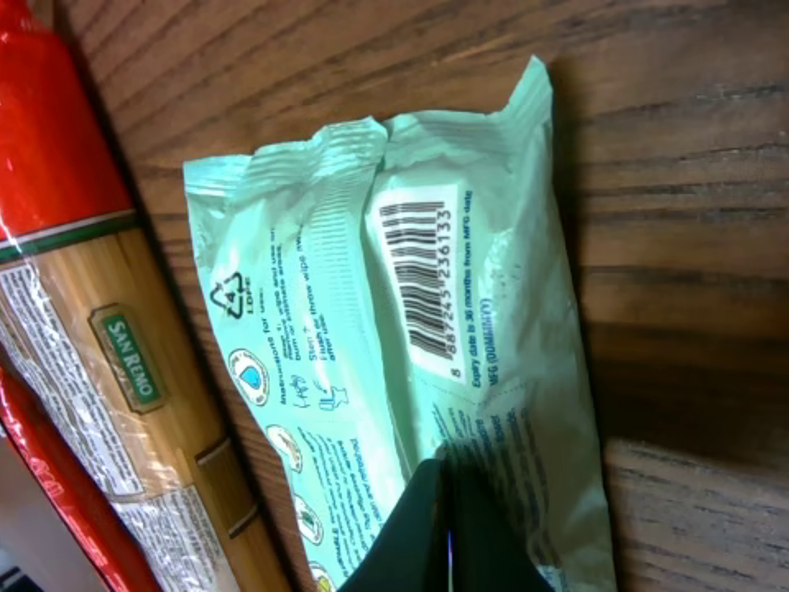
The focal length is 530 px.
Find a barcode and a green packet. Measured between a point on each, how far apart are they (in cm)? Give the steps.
Barcode: at (418, 224), depth ≈ 8.2 cm
Green packet: at (382, 252), depth ≈ 8.9 cm
Difference in the image plane ≈ 0.8 cm
Depth difference = 8.9 - 8.2 = 0.7 cm
Distance = √(difference in the image plane² + depth difference²) = √(0.8² + 0.7²) = 1.1 cm
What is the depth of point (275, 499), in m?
0.18
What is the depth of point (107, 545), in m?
0.17
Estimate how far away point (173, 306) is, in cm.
16.4
